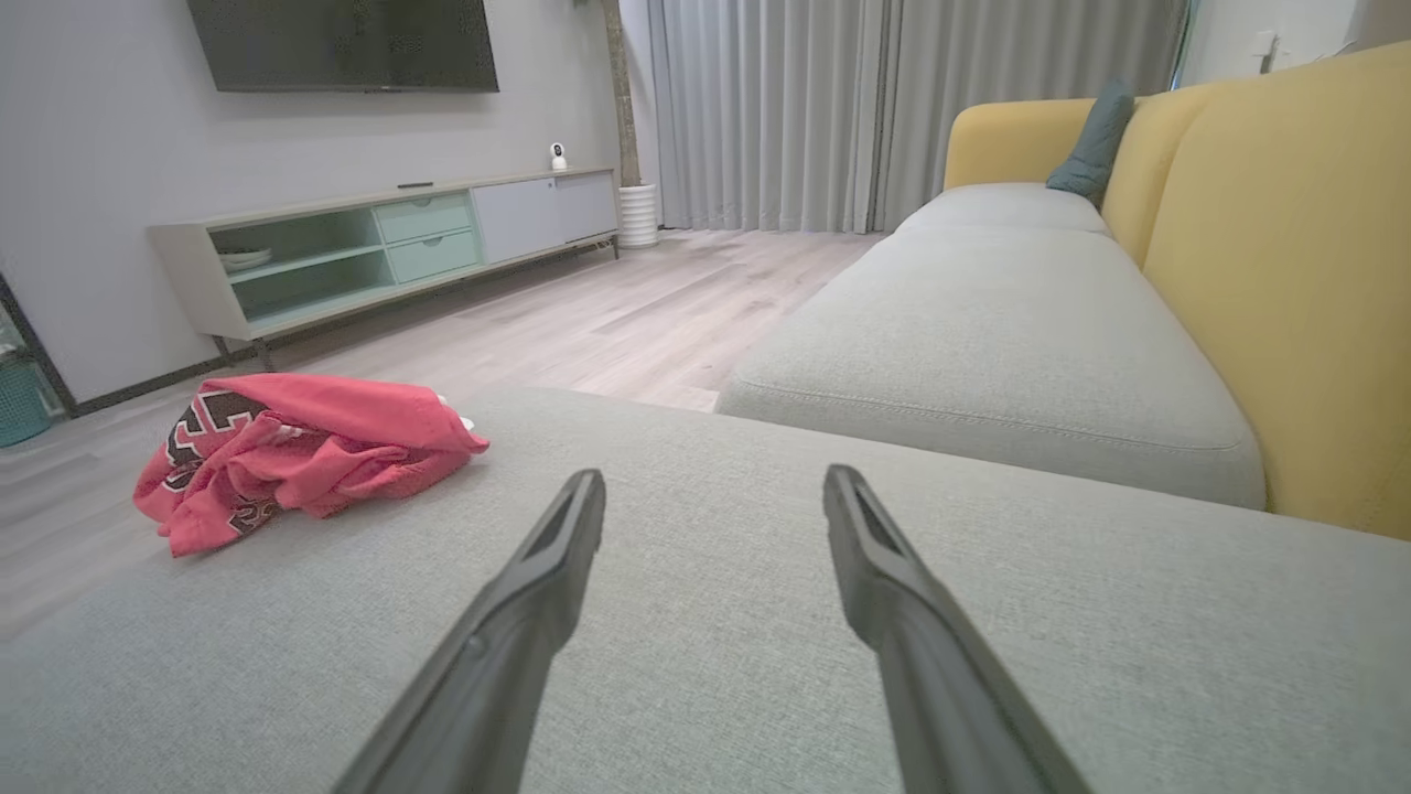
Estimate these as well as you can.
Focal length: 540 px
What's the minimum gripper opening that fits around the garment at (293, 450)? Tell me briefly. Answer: Best guess: 10.8 cm.
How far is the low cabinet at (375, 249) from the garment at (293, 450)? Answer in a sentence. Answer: It's about 203.3 cm.
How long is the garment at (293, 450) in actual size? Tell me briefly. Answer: 24.5 cm.
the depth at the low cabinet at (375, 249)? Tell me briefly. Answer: Approximately 201.1 cm.
